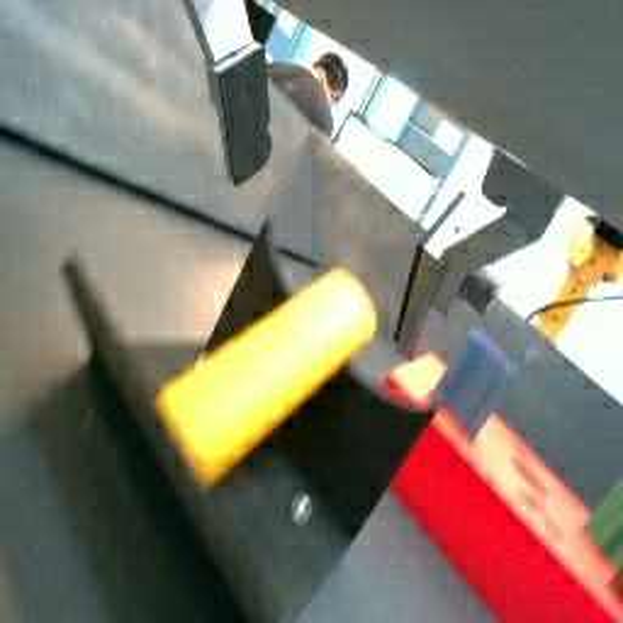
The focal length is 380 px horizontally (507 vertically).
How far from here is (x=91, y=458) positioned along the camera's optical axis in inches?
5.38

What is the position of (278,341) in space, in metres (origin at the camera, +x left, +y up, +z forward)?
(0.011, -0.010, 0.161)

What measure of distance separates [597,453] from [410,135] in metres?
2.462

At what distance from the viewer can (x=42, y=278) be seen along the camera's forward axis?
0.610ft

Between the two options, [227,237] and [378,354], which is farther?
[378,354]

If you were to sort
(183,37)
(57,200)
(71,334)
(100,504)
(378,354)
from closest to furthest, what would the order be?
(100,504), (71,334), (57,200), (183,37), (378,354)

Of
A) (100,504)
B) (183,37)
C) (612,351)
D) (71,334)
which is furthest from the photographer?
(612,351)

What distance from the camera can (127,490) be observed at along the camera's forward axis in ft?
0.450

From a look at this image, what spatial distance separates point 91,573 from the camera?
0.364 feet

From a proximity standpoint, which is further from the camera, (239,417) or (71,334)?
(71,334)

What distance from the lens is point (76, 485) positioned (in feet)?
0.413

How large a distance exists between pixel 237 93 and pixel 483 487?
0.229 metres

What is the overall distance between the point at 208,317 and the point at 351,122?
2.547m

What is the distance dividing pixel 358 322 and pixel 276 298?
5.3 cm

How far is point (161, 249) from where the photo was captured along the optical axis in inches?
11.84

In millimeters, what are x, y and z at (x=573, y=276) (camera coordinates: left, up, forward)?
(-403, 40, 564)

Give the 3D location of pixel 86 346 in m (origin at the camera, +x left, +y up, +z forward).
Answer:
(0.100, -0.012, 0.173)

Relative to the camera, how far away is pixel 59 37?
29.3 centimetres

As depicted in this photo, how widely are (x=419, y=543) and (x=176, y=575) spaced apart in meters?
0.172

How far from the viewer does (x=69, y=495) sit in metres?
0.123

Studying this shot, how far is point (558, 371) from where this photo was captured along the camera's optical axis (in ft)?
1.712

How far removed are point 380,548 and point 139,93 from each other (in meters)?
0.353

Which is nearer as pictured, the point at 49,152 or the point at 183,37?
the point at 49,152
